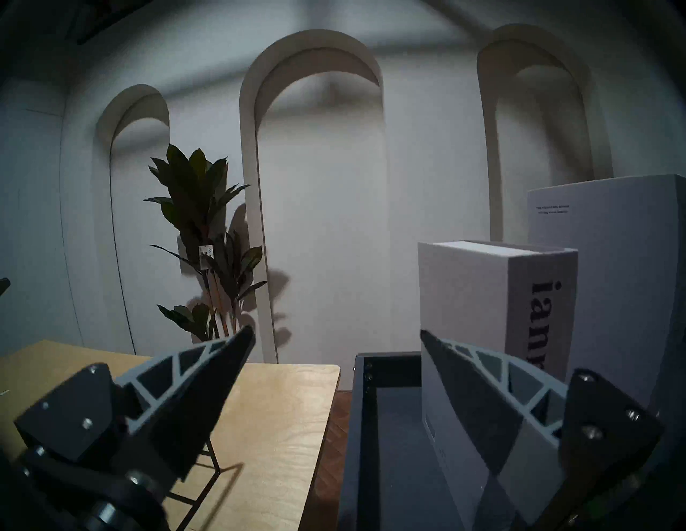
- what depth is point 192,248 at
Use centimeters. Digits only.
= 129
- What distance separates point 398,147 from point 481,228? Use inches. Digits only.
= 23
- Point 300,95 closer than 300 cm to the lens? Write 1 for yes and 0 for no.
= 1
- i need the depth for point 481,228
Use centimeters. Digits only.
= 128
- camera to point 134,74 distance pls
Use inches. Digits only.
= 56
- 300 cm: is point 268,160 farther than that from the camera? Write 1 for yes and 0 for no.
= 0
